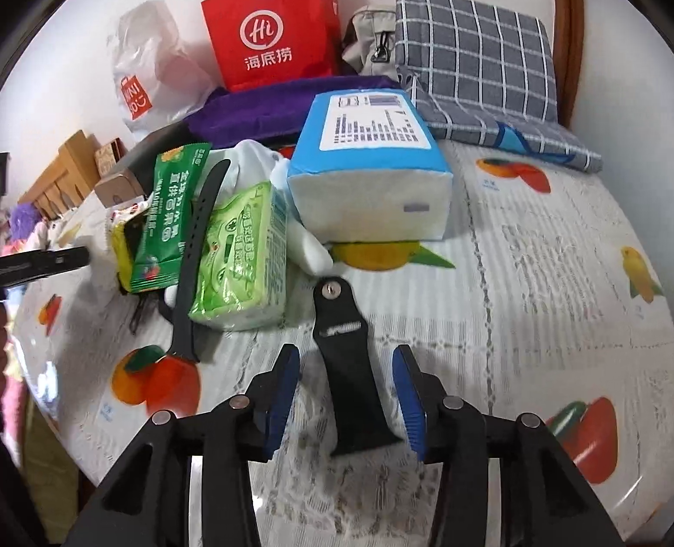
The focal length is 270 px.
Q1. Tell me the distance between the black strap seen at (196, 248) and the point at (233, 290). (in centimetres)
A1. 4.5cm

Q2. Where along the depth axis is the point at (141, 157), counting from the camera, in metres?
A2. 0.208m

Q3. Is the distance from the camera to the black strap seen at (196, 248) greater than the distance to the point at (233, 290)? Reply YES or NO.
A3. YES

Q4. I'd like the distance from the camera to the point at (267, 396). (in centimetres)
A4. 7.3cm

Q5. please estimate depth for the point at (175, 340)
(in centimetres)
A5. 13.2cm

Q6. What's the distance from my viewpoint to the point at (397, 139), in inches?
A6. 5.5in

